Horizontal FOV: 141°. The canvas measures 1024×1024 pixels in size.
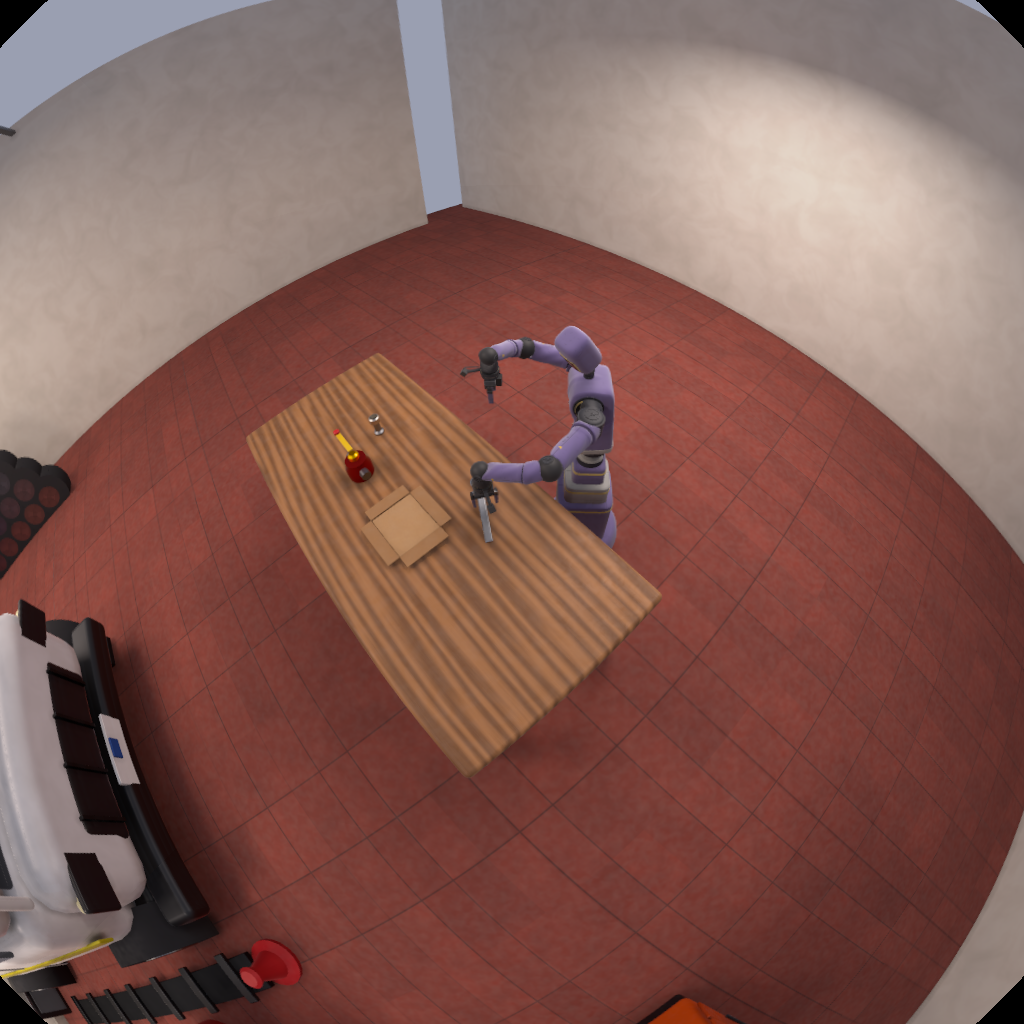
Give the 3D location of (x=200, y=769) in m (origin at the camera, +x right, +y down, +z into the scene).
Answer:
(-1.830, 1.513, 1.627)

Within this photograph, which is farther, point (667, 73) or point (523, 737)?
point (667, 73)

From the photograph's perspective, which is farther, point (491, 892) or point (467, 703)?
point (491, 892)

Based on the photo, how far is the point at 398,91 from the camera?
11.183ft

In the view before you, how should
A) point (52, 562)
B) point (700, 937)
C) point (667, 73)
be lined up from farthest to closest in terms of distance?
point (52, 562) → point (667, 73) → point (700, 937)

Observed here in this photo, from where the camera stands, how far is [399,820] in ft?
5.180

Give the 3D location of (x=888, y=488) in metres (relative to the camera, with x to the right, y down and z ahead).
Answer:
(3.124, -0.195, 2.456)

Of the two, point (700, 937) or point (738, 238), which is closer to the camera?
point (700, 937)

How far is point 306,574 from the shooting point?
2.307 metres

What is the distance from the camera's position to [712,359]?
10.656 feet

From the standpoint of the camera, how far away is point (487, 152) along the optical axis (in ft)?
14.972

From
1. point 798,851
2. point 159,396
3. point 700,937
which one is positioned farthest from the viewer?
point 159,396

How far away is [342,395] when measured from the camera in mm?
1880

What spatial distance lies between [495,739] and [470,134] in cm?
725.9

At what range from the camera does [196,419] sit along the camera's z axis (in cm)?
320.1

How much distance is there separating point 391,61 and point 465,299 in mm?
4007

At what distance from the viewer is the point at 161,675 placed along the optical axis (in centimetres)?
191.9

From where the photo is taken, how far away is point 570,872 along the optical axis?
1.420 meters

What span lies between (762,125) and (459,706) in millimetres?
4743

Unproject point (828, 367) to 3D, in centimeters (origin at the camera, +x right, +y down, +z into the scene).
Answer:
(323.0, -147.5, 321.4)

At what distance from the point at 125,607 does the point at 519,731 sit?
3191 mm

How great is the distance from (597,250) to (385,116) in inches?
140.00

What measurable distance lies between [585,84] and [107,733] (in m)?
6.905
